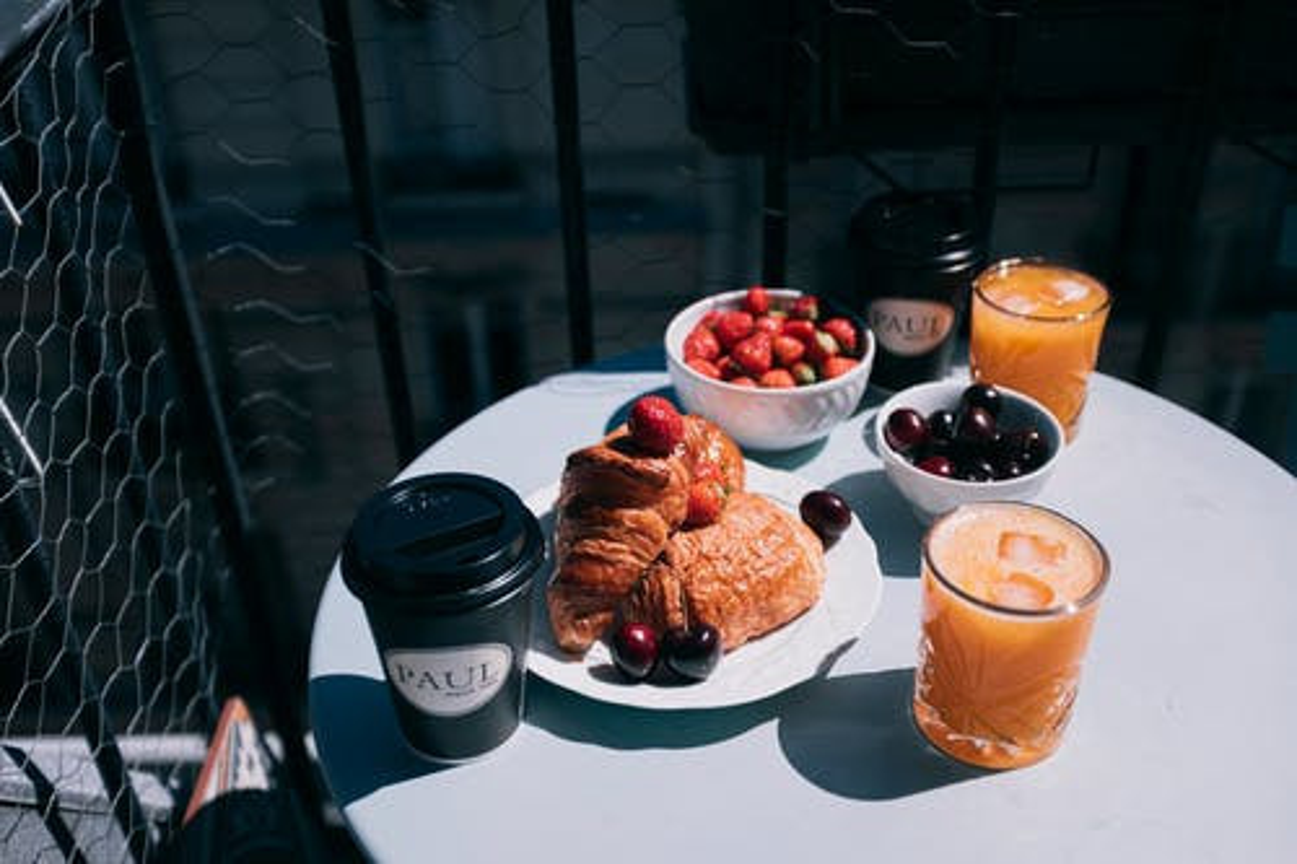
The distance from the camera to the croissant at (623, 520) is 890 millimeters.
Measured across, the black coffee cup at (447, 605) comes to 72 millimeters.
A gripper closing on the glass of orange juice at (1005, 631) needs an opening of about 75 millimeters.
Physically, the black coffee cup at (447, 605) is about 125 millimeters in length.
